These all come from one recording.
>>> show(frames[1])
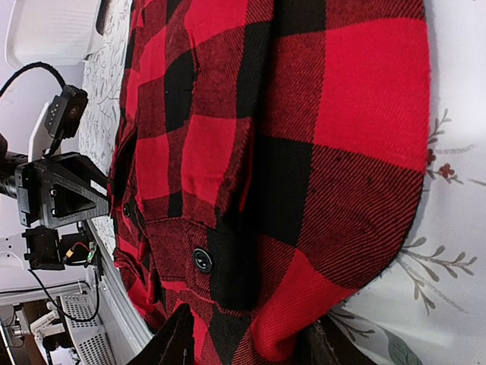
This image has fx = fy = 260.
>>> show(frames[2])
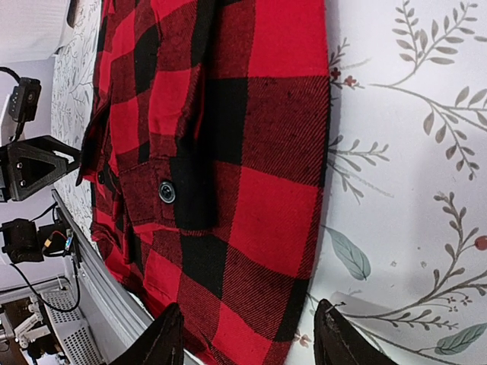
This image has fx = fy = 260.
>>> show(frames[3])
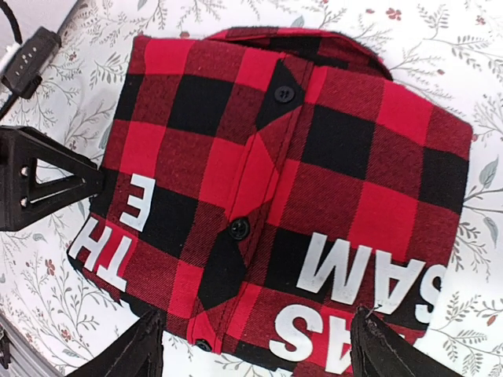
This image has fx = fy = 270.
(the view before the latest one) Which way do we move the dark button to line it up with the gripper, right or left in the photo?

right

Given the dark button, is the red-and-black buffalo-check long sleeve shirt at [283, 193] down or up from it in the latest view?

down

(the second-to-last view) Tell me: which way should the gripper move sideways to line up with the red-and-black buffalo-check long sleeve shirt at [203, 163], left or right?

left

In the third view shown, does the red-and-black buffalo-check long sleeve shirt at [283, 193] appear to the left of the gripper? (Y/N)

N

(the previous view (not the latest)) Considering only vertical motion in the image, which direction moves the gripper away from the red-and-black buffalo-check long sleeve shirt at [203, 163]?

down

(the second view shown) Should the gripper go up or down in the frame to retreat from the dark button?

down

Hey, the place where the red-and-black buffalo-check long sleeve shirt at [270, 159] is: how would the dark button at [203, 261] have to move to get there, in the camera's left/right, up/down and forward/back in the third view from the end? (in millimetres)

29 millimeters to the right, 45 millimeters up, 18 millimeters back

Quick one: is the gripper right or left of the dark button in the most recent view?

left

